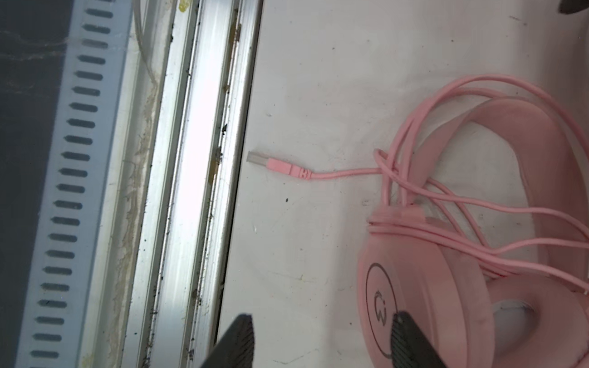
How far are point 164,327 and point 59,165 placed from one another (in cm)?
13.3

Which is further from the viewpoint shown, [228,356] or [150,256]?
[150,256]

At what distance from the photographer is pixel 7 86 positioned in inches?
8.98

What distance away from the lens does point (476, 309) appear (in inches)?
6.02

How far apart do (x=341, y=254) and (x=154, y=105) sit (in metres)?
0.177

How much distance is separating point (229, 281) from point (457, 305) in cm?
16.1

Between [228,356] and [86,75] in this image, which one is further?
[86,75]

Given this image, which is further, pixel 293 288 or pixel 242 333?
pixel 293 288

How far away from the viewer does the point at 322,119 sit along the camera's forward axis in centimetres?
24.0

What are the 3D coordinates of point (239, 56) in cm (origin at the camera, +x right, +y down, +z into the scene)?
(-4.2, -9.3, 23.4)

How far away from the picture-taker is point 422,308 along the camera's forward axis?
0.154m

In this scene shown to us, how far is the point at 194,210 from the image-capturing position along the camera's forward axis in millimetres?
242

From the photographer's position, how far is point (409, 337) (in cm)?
8.4

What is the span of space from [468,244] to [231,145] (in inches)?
6.83

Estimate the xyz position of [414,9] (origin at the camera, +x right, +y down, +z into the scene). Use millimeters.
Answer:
(100, -136, 235)

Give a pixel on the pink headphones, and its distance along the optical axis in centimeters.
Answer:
[422,284], 15.5 centimeters

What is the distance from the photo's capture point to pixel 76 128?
232mm

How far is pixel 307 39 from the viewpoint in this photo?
23.5cm
